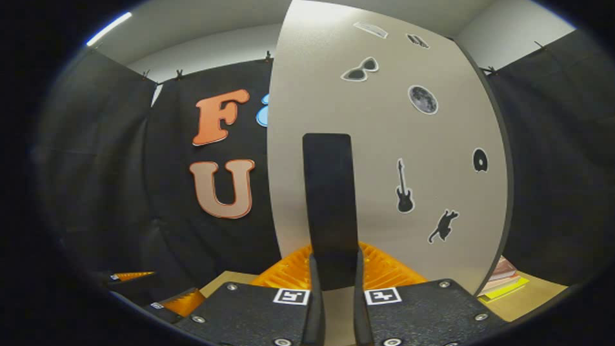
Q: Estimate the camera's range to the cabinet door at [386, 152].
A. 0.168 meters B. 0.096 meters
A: A.
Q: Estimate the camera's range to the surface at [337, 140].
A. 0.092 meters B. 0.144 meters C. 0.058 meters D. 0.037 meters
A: B.
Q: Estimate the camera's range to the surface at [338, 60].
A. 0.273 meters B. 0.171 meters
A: B.
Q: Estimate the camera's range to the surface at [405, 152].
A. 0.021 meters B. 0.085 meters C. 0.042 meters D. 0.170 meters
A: D.
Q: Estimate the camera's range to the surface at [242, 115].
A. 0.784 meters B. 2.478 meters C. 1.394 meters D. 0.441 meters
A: A.
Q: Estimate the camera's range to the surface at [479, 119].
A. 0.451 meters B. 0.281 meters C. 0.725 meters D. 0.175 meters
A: D.
